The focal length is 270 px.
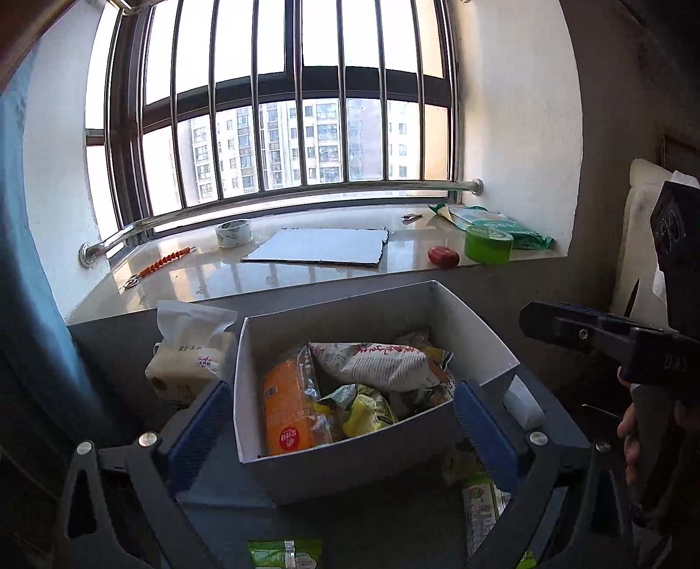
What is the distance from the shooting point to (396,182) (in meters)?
0.773

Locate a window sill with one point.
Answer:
[306,275]

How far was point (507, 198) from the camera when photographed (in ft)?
2.296

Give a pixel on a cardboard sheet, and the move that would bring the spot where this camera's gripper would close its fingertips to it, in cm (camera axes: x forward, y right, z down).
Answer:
(319, 247), offset (40.4, -5.1, -14.7)

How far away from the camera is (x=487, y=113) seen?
644 millimetres

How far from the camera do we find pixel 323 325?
37.4 centimetres

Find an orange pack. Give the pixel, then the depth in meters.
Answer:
(285, 407), 0.274 meters

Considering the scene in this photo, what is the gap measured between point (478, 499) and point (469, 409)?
0.222 metres

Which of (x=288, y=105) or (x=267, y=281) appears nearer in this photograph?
(x=267, y=281)

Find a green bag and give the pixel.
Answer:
(503, 225)

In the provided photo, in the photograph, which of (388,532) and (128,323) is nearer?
(388,532)

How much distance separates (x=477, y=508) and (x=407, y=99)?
0.982 m

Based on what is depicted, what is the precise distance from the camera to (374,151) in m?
0.727

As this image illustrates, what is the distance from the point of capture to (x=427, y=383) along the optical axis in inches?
10.98

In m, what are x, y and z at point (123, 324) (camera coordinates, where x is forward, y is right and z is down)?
(0.361, -0.398, 0.038)

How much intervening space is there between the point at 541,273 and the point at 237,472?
708 millimetres

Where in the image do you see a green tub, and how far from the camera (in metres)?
(488, 243), 0.440 metres

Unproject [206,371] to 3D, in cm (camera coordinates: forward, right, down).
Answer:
(31.0, -18.0, 8.8)

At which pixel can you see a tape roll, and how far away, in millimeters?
[235, 232], 594 millimeters

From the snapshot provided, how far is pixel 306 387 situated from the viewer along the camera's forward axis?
284mm

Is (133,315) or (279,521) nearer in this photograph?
(279,521)

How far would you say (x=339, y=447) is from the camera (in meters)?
0.187

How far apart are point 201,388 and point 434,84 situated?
1.084 metres
